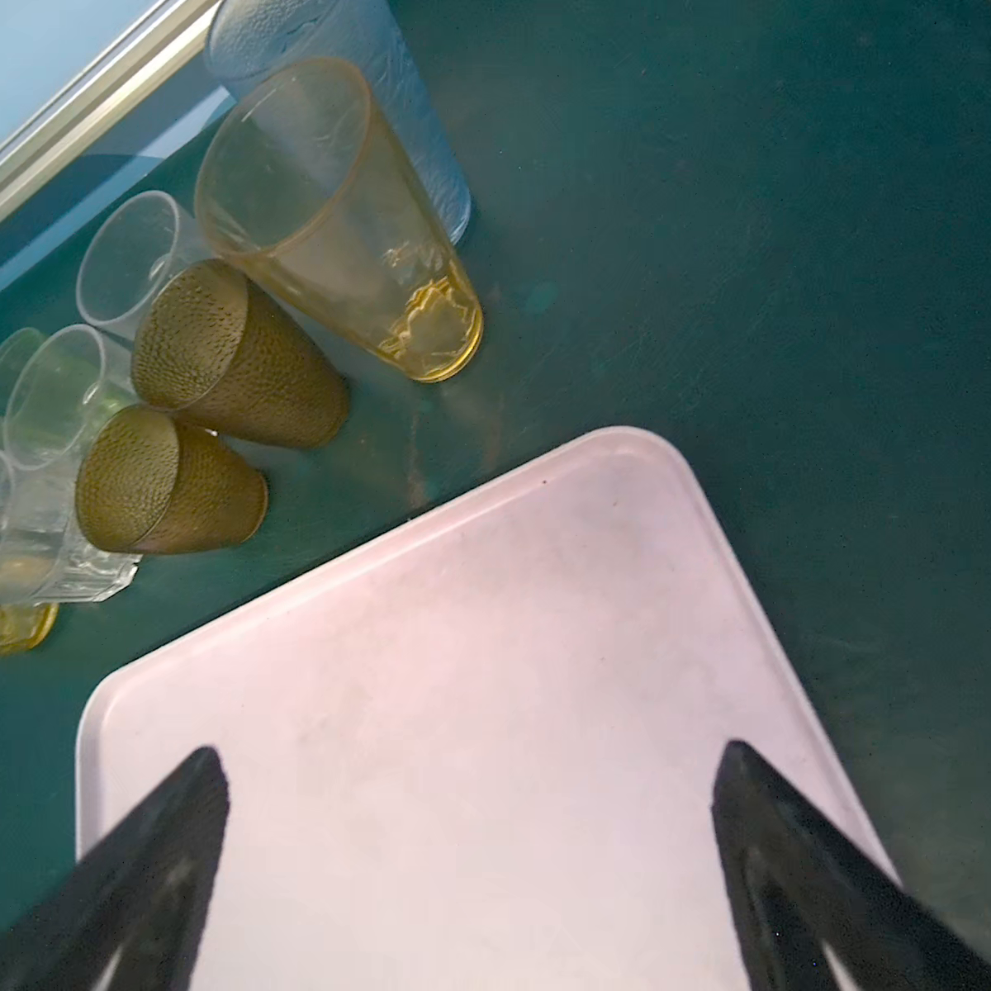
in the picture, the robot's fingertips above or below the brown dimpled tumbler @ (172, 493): below
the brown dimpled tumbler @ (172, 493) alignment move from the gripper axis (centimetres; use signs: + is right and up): (-14.1, -4.3)
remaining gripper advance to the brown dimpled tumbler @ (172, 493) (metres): 0.177
